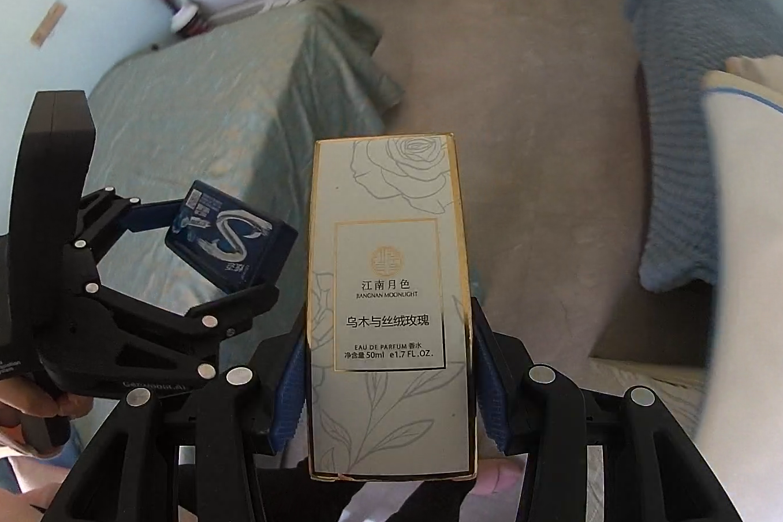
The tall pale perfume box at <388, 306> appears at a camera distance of 100 millimeters.
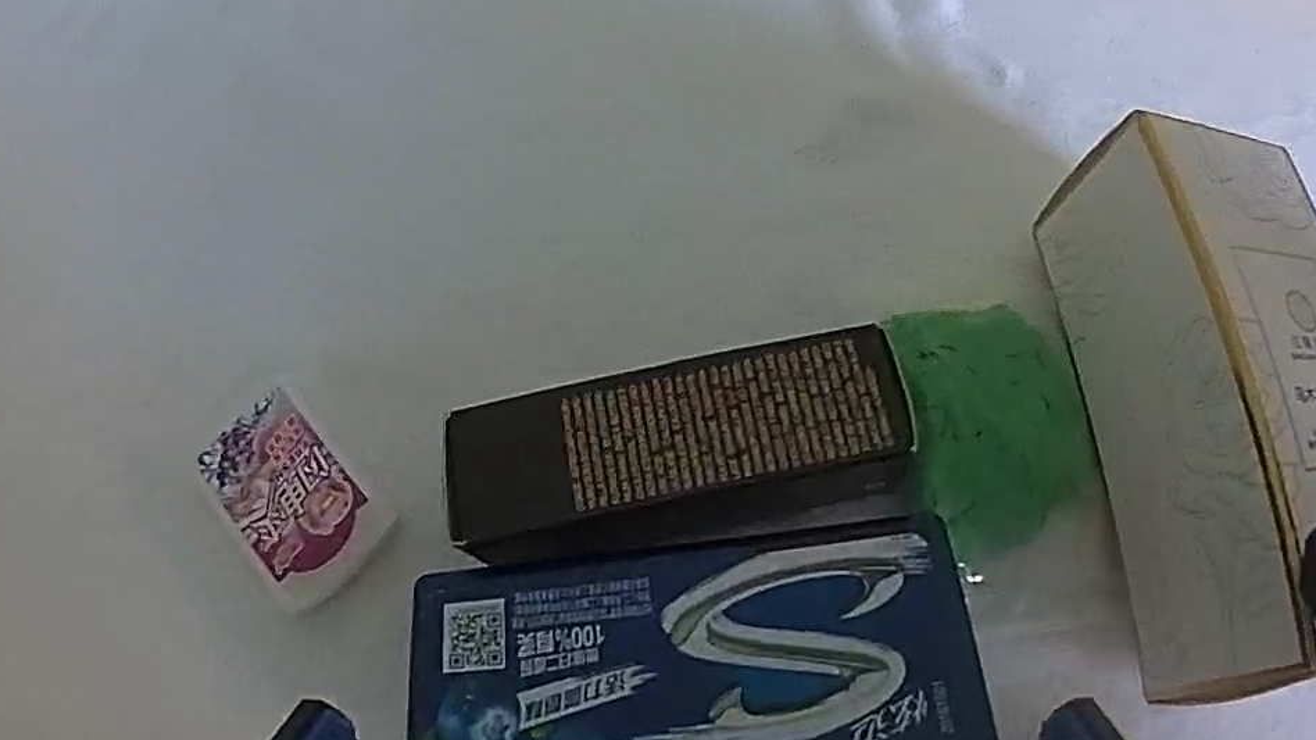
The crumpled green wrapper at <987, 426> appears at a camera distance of 158 millimeters.
